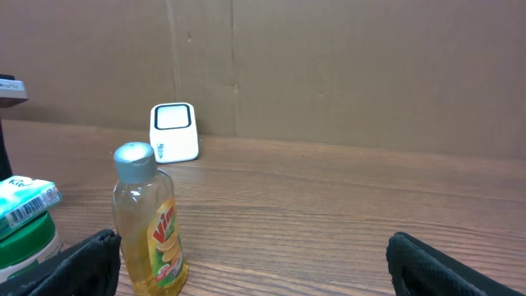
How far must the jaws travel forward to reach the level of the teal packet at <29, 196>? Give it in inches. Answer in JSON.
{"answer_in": 4.3}

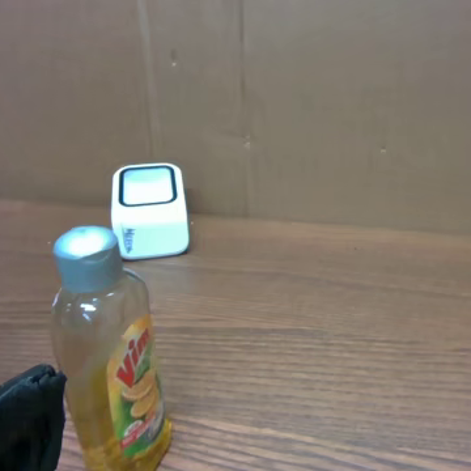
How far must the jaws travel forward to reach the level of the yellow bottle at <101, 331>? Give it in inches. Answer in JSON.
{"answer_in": 4.3}

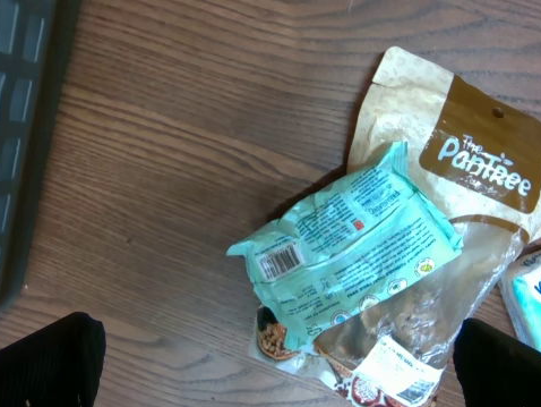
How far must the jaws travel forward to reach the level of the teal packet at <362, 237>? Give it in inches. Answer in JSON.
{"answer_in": 4.5}

